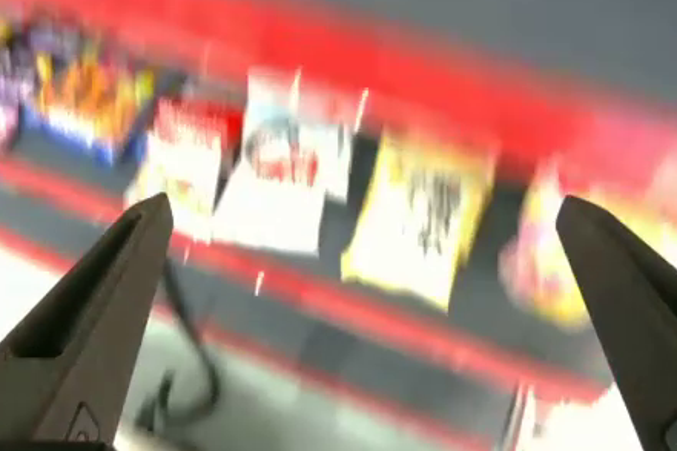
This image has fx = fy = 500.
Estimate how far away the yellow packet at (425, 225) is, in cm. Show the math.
Actual size ≈ 14.1 cm
Edge pixels: (364, 205), (471, 241)
Size in the image = √((471 − 364)² + (241 − 205)²) = 113 px
Depth = focal length × actual size / size in the image = 500 × 14.1 / 113 = 62.4 cm
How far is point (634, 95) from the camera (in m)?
0.209
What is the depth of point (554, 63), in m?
0.217
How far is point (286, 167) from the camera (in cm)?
63.9
